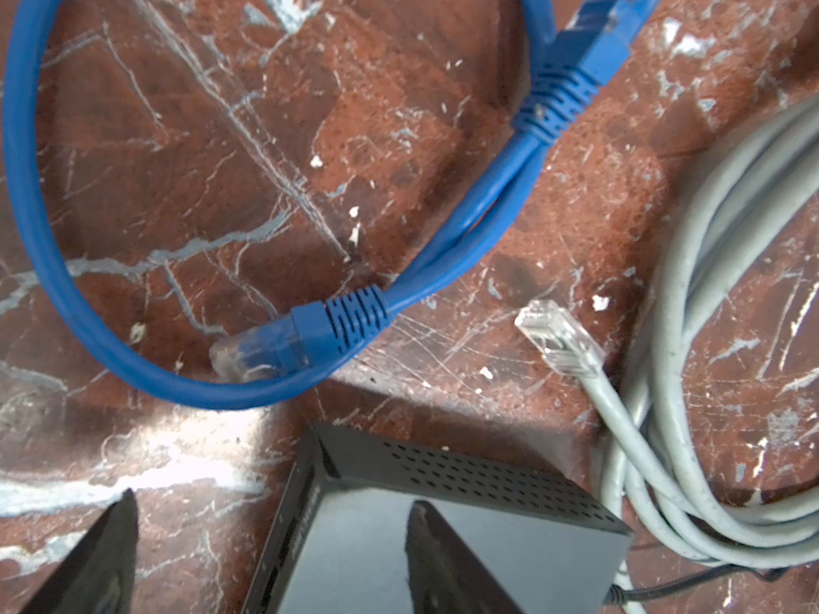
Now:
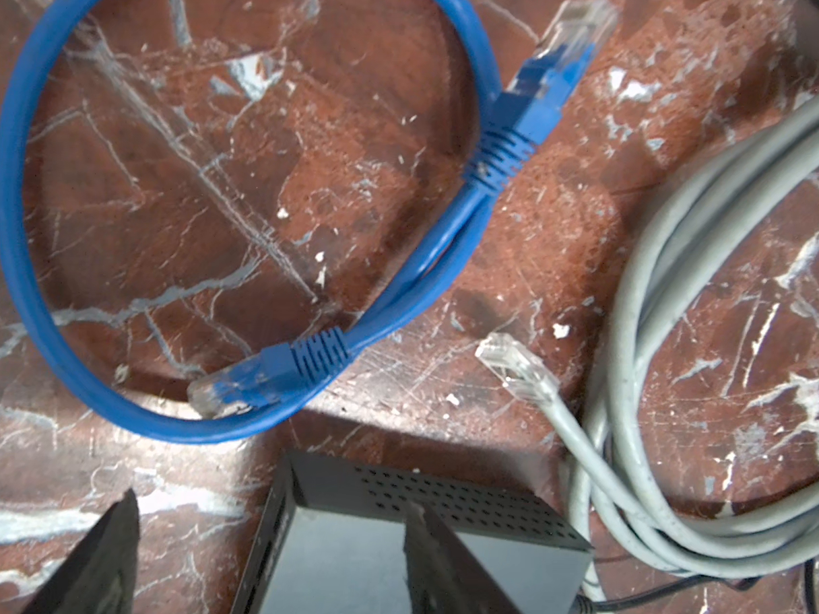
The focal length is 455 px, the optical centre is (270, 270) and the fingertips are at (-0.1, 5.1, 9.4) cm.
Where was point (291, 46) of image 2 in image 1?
out of view
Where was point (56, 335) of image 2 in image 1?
[70, 285]
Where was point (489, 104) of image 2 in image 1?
[543, 48]
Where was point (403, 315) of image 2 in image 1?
[443, 276]
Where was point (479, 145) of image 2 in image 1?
[532, 91]
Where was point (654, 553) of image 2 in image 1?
[684, 540]
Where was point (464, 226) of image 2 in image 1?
[514, 177]
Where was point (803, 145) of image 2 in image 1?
out of view
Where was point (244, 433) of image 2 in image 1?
[268, 401]
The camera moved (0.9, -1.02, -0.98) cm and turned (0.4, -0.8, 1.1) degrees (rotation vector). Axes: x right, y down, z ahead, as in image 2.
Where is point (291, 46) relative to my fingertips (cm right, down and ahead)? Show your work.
Same point in image 1: out of view, so can't triangulate
Depth by eye ~ 11.2 cm
Right of the camera ~ 0.5 cm
Down from the camera ~ -5.2 cm
Offset = (right, down, depth) - fingertips = (0.5, -5.2, 11.2) - (-0.1, 5.1, 9.4) = (0.6, -10.3, 1.8) cm
Between the fingers? no
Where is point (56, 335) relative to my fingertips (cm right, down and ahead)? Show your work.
Same point in image 1: (70, 285)
Lens distortion: small
Corrected for the turn = (70, 285) rotated by (-0.4, 0.8, -1.1) degrees = (78, 292)
Shift in y = 292 - 335 = -43 px
Pixels from centre = 292 - 270 = 22 px
Depth = (focal length * move down - pixels from centre * move ahead) / shift = (455 * (-1.02) - 22 * (-0.98)) / (-43) = (-464.1 - (-21.56)) / (-43) = -442.54 / (-43) = 10.3 cm
Right of the camera = (x - centre x) * depth / focal length = (56 - 270) * 10.3 / 455 = -4.8 cm
Down from the camera = (y - centre y) * depth / focal length = (335 - 270) * 10.3 / 455 = 1.5 cm
Offset = (right, down, depth) - fingertips = (-4.8, 1.5, 10.3) - (-0.1, 5.1, 9.4) = (-4.7, -3.6, 0.9) cm
Between the fingers? no
